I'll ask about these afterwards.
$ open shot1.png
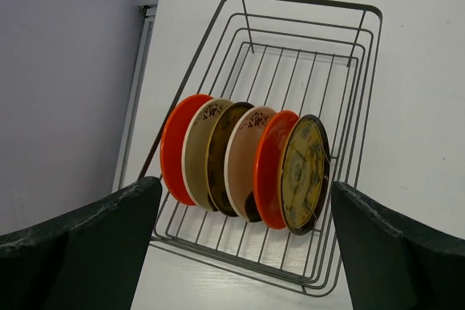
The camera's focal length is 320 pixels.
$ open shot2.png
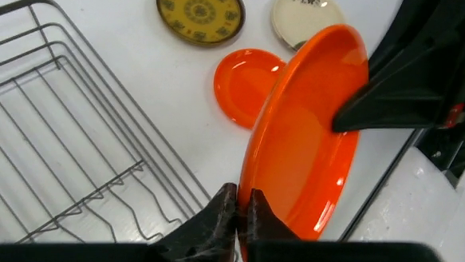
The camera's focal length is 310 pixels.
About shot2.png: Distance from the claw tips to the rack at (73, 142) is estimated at 37.8 cm.
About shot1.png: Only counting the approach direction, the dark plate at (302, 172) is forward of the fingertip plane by 15.3 cm.
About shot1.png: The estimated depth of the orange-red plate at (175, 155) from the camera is 37.2 cm.
